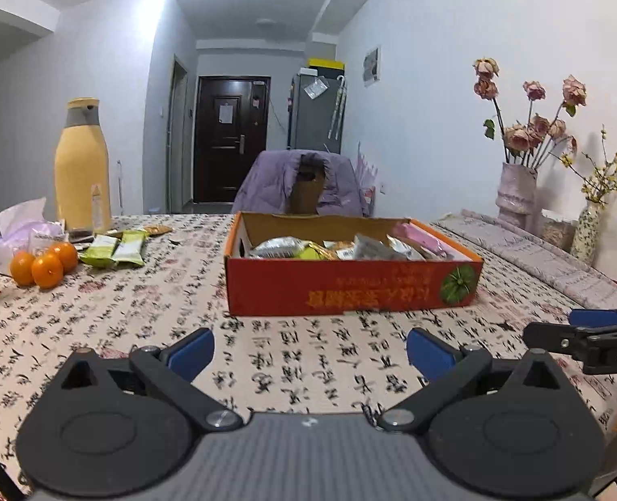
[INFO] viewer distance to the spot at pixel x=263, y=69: 163 in
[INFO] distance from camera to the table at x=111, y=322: 11 in
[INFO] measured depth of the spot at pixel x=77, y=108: 17 in
